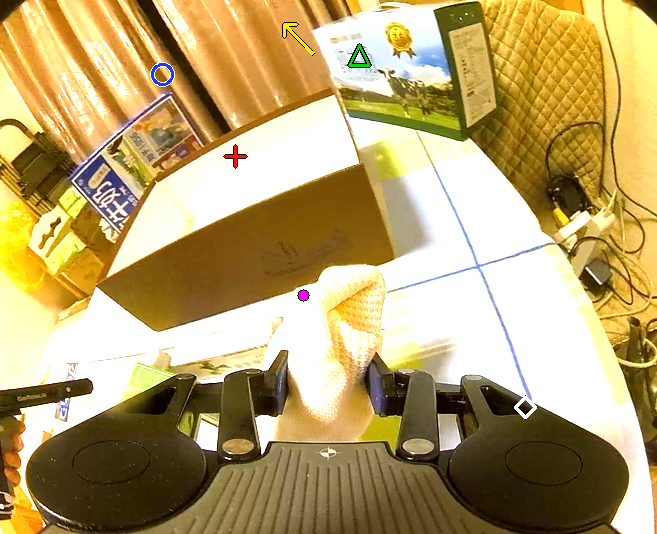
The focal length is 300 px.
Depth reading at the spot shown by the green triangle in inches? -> Maybe 15.6in.
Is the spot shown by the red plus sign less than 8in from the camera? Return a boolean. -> false
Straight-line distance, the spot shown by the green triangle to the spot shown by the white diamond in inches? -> Estimated: 20.6in.
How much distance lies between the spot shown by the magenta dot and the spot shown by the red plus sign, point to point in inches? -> 16.3in
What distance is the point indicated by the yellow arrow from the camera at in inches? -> I'd estimate 39.4in.
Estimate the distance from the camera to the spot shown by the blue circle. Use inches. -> The depth is 42.6in.
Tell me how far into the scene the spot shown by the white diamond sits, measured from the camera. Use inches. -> Looks like 2.6in.
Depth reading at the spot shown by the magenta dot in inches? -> It's 4.6in away.
